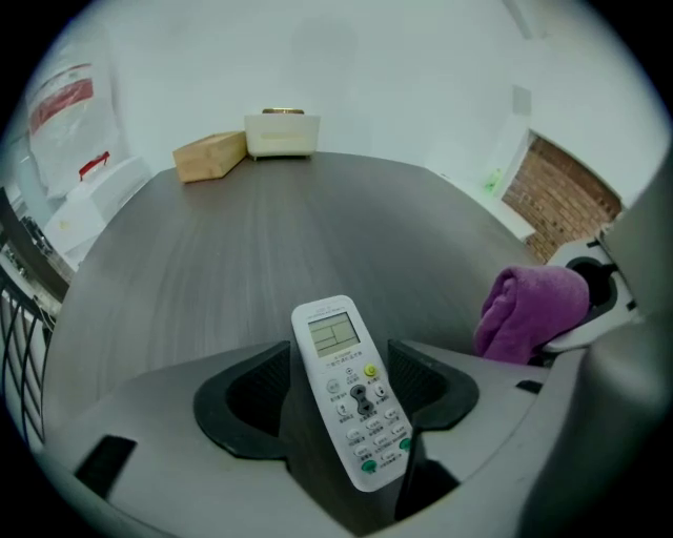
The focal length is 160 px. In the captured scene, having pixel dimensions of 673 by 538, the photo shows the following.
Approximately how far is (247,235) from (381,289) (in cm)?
16.9

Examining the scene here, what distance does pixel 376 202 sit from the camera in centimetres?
29.3

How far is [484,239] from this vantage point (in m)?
0.300

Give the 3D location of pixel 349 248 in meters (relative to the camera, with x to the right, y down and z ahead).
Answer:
(0.012, -0.021, 0.191)

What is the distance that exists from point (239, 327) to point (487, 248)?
0.444 m

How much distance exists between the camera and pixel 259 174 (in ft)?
1.024

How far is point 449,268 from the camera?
0.201 metres

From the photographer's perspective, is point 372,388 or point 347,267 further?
point 347,267

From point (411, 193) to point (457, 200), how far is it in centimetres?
24.3

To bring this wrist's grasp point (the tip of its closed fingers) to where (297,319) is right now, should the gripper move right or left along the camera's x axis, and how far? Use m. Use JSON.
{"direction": "left", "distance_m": 0.037}

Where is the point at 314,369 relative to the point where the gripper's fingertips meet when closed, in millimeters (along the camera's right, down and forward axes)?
(-25, 17, -14)

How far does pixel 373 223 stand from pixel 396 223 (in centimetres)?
4.5

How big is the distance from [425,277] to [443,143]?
930 millimetres

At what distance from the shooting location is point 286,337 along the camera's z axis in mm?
114

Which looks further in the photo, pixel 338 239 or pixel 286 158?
pixel 286 158

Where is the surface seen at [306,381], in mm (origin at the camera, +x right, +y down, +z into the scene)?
(-23, 82, 96)

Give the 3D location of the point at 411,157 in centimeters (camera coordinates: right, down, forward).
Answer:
(35.9, -54.4, 66.1)

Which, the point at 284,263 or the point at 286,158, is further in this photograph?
the point at 286,158

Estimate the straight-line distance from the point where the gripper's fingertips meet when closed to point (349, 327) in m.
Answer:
0.008

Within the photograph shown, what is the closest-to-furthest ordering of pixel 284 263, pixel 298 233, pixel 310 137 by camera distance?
pixel 284 263 < pixel 298 233 < pixel 310 137

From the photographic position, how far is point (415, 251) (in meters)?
0.211

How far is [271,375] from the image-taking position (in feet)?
0.213

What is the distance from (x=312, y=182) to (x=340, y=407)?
0.356 meters

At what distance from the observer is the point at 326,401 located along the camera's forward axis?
2.79 inches

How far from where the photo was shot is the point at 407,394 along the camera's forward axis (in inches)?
2.52

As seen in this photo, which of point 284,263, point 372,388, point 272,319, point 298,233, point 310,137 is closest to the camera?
point 372,388

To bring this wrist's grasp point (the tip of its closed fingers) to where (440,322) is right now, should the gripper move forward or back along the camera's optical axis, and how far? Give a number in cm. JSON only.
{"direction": "forward", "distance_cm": 3.3}
